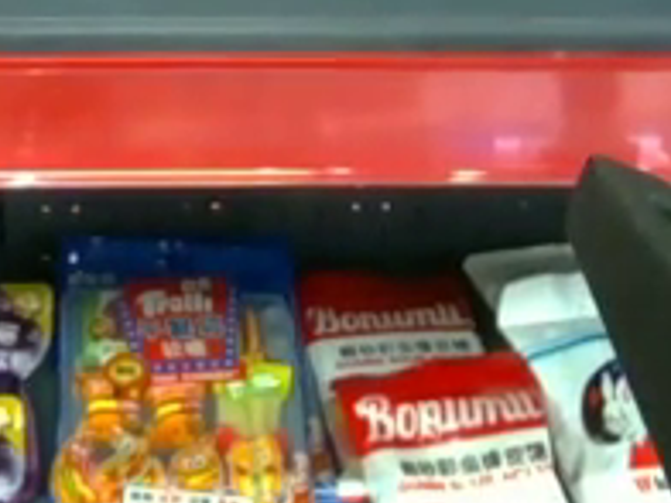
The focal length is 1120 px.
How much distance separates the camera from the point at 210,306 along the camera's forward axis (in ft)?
2.37

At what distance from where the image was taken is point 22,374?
0.68 m

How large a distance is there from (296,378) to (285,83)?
394 millimetres

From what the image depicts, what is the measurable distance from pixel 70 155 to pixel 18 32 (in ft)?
0.13

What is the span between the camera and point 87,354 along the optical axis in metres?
0.68

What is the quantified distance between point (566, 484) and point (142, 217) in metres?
0.31

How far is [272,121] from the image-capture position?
33.4 centimetres

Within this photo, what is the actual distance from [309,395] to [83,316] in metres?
0.15

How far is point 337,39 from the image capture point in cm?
33.3

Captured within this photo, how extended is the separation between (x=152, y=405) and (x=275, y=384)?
3.12 inches

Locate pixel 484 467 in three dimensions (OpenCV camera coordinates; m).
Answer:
(0.081, 0.125, 0.680)

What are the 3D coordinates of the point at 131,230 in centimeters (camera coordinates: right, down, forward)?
(-13.9, -1.3, 75.8)

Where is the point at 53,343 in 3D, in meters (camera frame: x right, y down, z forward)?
(-0.181, 0.061, 0.703)

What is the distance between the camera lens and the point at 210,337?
0.71m

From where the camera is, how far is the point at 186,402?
26.33 inches

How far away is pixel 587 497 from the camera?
693 mm

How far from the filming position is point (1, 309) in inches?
27.94
